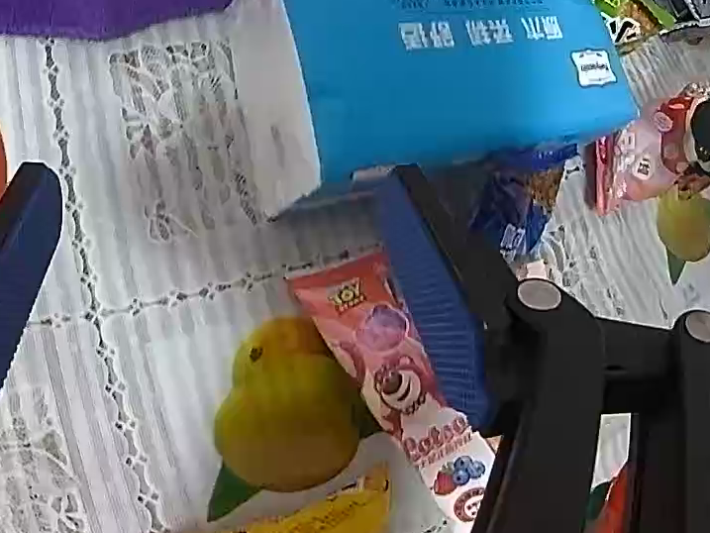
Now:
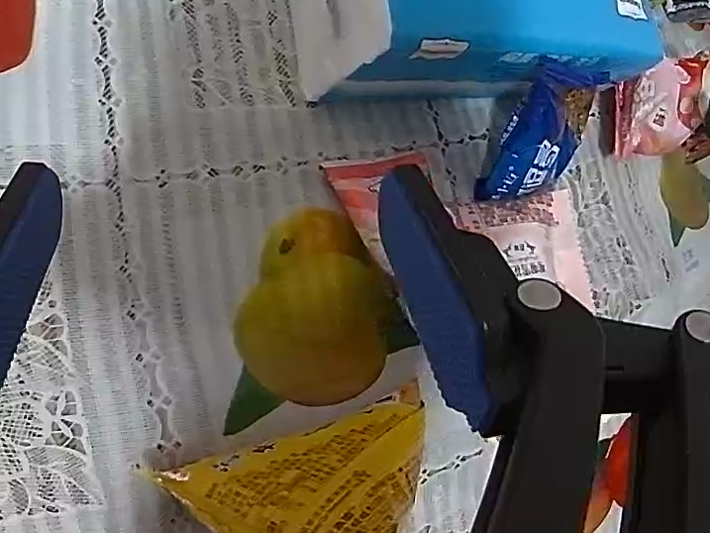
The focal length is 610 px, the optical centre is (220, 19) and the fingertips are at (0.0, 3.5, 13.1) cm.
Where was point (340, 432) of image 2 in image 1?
[303, 519]
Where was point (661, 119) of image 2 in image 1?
[646, 168]
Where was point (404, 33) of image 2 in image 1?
[333, 171]
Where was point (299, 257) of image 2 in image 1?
[269, 361]
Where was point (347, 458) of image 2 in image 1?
out of view
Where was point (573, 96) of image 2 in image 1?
[534, 180]
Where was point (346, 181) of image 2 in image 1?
[308, 291]
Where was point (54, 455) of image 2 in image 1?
out of view
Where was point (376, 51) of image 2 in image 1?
[311, 186]
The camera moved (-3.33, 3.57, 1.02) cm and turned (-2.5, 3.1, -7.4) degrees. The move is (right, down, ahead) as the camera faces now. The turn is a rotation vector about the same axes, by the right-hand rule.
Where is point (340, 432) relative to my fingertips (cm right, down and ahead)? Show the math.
Same point in image 1: (303, 519)
Lens distortion: too large to triangulate
Depth: about 13.2 cm
Right of the camera: about 3.2 cm
Down from the camera: about 10.9 cm
Offset = (right, down, depth) - fingertips = (3.2, 10.9, 13.2) - (0.0, 3.5, 13.1) = (3.2, 7.4, 0.1) cm
Would the fingertips close on that exact spot? no
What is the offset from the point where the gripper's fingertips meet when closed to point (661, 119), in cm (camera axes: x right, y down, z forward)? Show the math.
Same point in image 1: (646, 168)
Lens distortion: too large to triangulate
Depth: about 22.9 cm
Right of the camera: about 20.8 cm
Down from the camera: about 4.7 cm
Offset = (right, down, depth) - fingertips = (20.8, 4.7, 22.9) - (0.0, 3.5, 13.1) = (20.8, 1.2, 9.8) cm
Would the fingertips close on that exact spot? no
